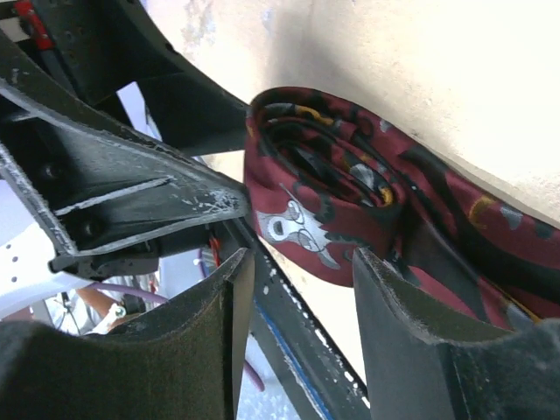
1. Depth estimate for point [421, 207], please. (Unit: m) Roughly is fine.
0.16 m
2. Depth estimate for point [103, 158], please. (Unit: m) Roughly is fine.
0.16 m
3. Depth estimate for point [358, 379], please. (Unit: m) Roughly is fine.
0.25 m
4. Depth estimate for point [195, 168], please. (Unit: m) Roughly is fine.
0.16 m
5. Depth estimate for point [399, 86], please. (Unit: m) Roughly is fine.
0.17 m
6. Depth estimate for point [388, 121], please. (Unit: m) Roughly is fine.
0.18 m
